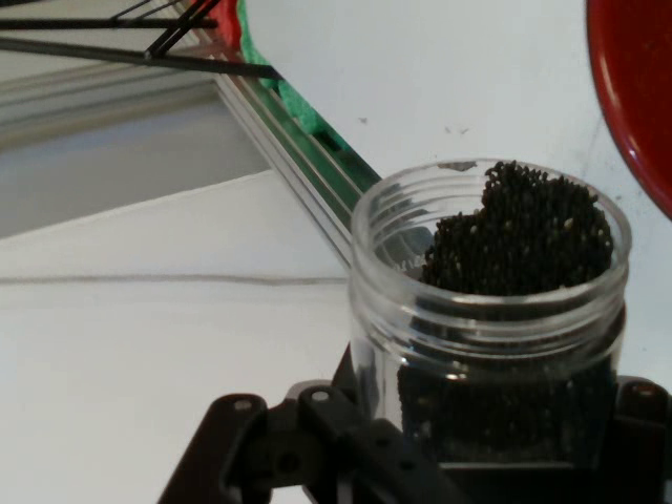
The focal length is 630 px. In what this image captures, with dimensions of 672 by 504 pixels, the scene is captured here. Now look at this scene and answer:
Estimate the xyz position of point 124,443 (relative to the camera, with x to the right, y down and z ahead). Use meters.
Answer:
(-0.198, 0.179, 0.598)

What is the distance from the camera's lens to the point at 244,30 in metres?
0.941

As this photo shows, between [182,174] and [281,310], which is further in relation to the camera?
[182,174]

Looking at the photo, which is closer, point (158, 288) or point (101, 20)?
point (158, 288)

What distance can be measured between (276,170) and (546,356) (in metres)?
0.794

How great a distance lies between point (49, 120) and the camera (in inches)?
38.96

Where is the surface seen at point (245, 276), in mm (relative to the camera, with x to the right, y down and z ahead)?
(-110, 30, 764)

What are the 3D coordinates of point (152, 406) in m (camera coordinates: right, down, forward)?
(-0.181, 0.153, 0.630)

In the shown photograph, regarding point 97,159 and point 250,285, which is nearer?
point 250,285

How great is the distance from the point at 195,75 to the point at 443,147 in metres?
0.722

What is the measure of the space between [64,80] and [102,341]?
19.53 inches

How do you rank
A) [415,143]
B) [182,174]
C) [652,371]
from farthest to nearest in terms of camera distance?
[182,174] → [415,143] → [652,371]

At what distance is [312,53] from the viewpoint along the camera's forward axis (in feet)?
2.015

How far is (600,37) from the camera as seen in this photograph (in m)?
0.222

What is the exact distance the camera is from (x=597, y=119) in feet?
1.026

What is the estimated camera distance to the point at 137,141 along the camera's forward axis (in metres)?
0.982

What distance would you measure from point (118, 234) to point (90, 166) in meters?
0.168

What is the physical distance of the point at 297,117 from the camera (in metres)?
0.869

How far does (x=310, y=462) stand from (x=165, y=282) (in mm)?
661

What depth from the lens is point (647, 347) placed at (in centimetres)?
32.9

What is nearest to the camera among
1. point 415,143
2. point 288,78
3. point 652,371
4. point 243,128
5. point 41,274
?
point 652,371

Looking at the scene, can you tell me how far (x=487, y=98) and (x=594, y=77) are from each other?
0.525 feet

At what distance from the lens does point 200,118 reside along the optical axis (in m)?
1.039
